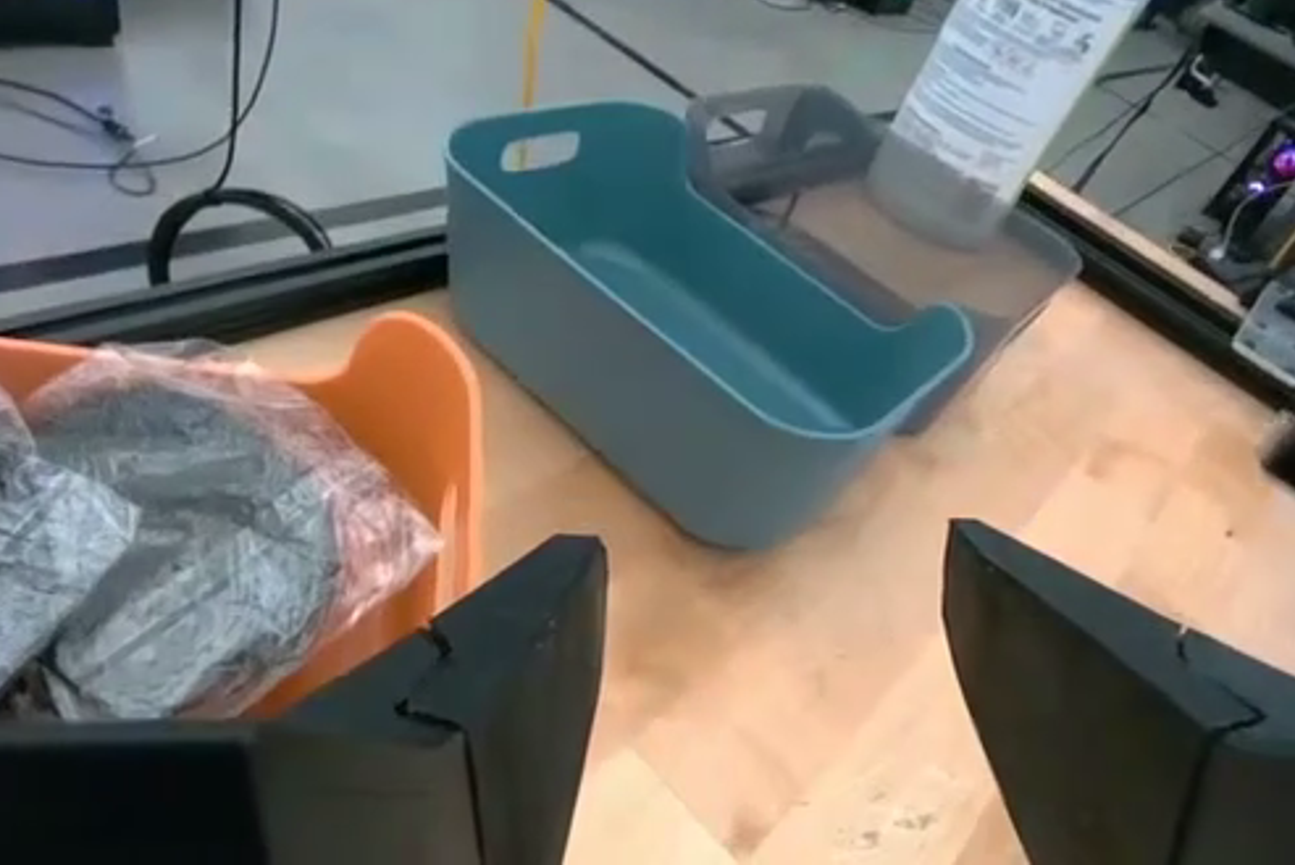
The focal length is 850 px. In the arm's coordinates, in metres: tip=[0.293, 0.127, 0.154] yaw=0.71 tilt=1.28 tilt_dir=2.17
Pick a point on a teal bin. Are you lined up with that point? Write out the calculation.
Teal bin: at (566, 261)
Where the gripper would land if lowered straight down: below the image
Offset right in the image ≈ -0.031 m
Offset up in the image ≈ 0.181 m
Image right, in the arm's axes = (cos(yaw), sin(yaw)) = (cos(0.71), sin(0.71)) = (0.758, 0.652)
Image up, in the arm's axes = (-sin(yaw), cos(yaw)) = (-0.652, 0.758)
Move = offset right * image right + offset up * image up = -0.031 * (0.758, 0.652) + 0.181 * (-0.652, 0.758) = (-0.142, 0.117) m
Goal = tip + move = (0.293, 0.127) + (-0.142, 0.117) = (0.151, 0.244) m
Length of the move = sqrt((-0.142)^2 + 0.117^2) = 0.184 m
Lined up (within 0.02 m)? 0.184 >= 0.02, so no
